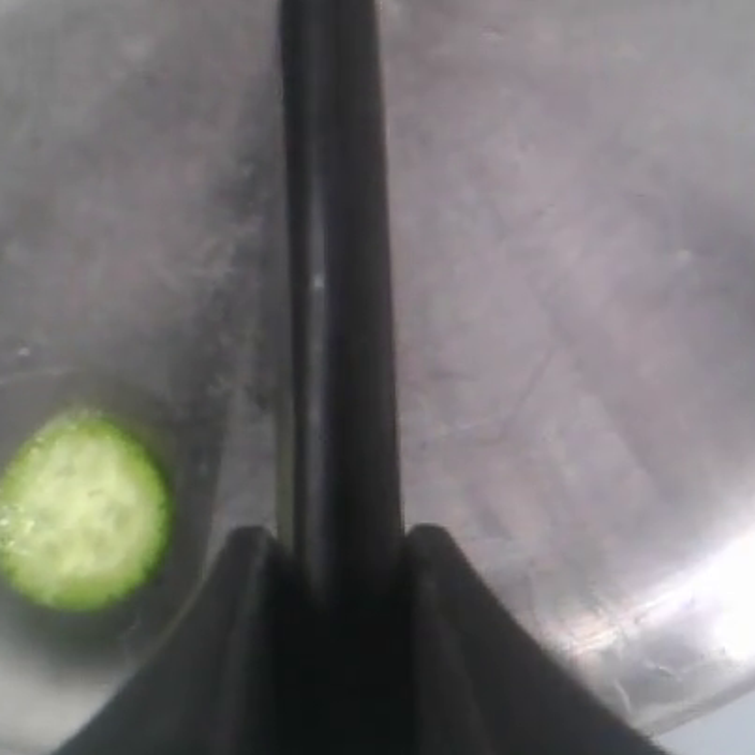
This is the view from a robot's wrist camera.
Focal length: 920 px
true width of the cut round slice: 25 mm
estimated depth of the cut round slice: 126 mm
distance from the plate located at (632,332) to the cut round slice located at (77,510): 82 mm
